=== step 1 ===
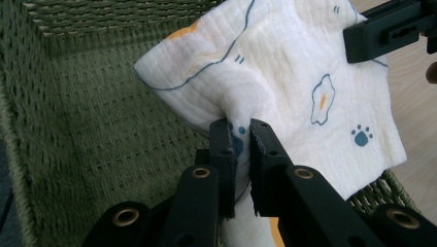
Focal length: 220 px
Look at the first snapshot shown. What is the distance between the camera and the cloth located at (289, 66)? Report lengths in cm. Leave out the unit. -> 11
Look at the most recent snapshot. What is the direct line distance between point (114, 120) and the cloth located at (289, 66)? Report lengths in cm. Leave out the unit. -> 23
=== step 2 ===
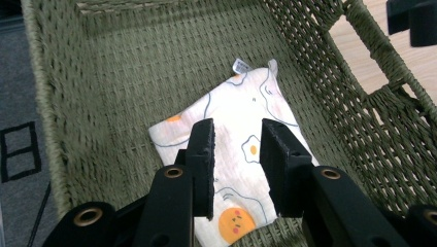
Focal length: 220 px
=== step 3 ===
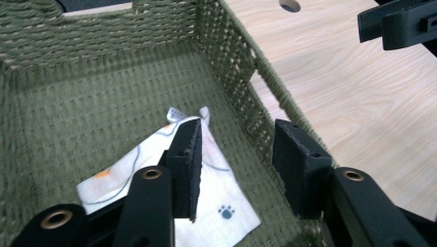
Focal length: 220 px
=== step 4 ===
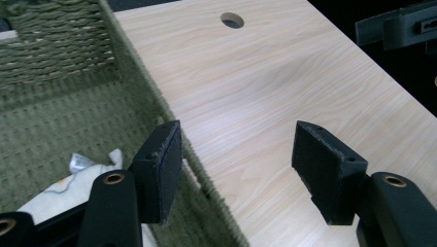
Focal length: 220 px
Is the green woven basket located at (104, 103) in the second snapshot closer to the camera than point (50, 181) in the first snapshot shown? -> no
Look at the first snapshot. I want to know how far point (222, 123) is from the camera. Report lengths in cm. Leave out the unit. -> 10
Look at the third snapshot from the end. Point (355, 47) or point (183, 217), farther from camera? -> point (355, 47)
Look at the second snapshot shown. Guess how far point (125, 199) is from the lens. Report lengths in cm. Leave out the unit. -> 22
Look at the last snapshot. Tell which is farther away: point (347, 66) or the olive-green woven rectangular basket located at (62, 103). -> point (347, 66)
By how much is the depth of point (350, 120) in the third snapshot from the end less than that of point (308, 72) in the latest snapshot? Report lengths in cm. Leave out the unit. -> 18
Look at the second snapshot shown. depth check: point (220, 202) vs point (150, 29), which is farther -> point (150, 29)
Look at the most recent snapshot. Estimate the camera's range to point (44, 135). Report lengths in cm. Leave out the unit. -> 26
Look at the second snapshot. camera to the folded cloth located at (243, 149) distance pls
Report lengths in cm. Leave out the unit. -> 23
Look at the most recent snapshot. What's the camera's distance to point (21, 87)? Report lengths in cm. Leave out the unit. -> 28
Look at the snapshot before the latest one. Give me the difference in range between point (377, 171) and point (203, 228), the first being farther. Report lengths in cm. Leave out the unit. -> 10
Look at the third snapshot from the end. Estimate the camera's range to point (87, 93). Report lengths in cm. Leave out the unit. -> 21
